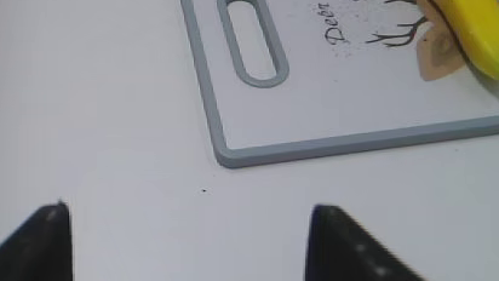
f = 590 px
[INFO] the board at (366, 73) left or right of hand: right
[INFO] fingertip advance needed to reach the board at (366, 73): 12.3in
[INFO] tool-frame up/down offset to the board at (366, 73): down 2.7in
